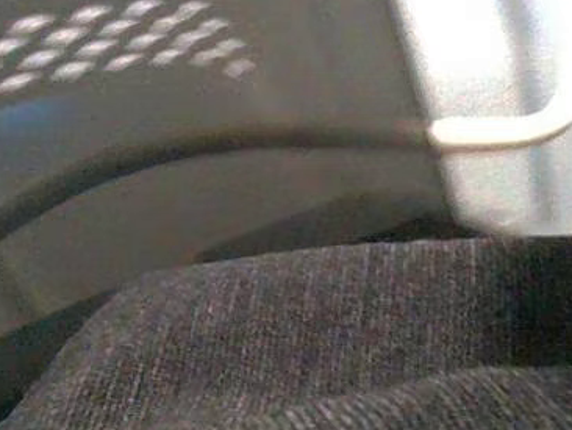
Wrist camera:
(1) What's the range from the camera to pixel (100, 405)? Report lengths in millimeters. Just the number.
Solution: 80
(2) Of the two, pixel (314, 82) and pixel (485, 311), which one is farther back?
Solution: pixel (314, 82)
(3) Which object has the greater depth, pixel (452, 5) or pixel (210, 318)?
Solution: pixel (452, 5)
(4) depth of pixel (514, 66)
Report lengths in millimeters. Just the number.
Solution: 561
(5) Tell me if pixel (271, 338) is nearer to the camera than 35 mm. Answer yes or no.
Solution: No.
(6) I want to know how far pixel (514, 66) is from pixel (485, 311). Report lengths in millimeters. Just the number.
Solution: 528
